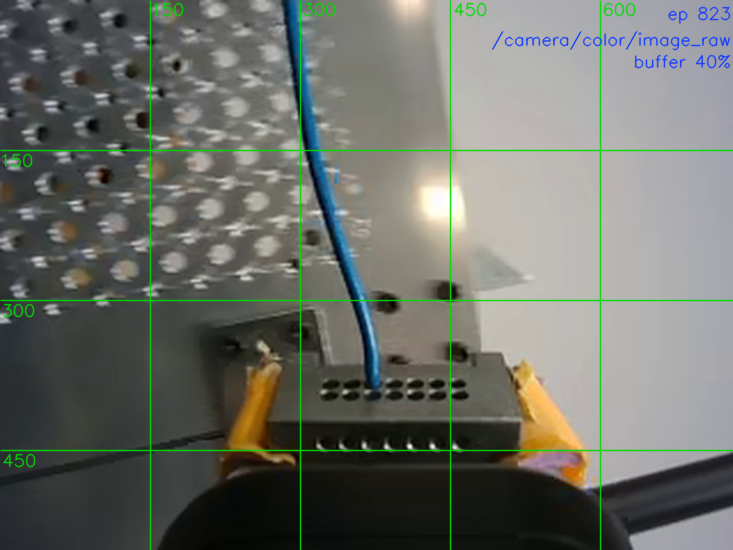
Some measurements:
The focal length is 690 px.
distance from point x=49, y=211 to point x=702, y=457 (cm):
37.6
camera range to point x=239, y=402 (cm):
30.9
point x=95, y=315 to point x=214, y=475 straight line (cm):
8.9
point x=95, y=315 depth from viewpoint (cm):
29.6
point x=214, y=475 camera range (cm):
31.3
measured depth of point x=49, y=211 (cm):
28.8
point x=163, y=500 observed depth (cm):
31.0
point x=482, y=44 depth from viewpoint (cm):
33.0
